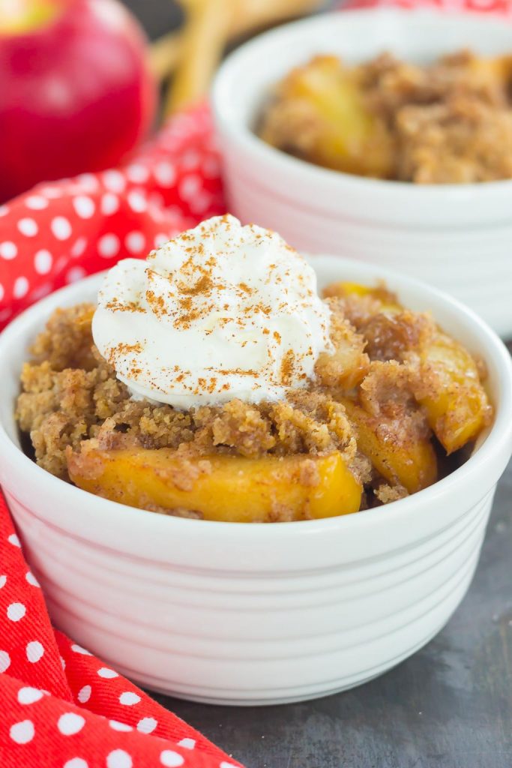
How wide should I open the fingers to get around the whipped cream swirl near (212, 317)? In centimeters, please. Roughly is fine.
5 cm
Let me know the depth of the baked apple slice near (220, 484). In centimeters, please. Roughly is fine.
It's roughly 28 cm from the lens.
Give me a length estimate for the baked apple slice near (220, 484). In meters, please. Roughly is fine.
It measures roughly 0.05 m.
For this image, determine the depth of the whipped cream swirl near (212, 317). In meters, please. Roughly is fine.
Approximately 0.31 m.
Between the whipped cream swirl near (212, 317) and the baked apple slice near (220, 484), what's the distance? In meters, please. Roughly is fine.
It's about 0.04 m.
